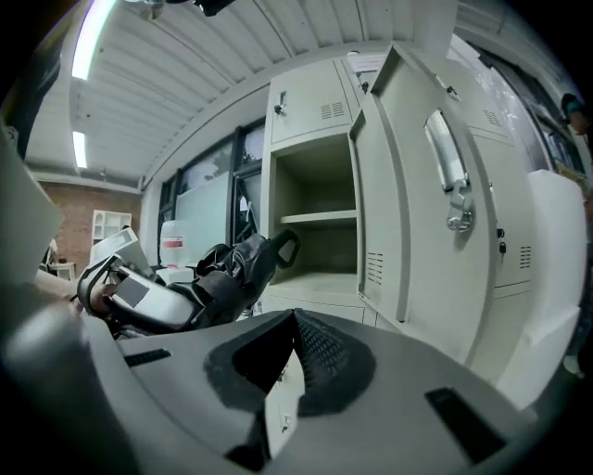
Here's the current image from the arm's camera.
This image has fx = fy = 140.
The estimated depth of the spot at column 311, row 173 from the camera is 0.57m.
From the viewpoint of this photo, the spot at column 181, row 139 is 1.61m away.
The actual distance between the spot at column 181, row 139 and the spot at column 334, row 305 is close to 2.94m.
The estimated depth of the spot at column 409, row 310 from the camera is 0.15m.
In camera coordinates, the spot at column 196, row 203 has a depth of 1.85m.
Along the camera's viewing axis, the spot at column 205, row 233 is 1.70m out.
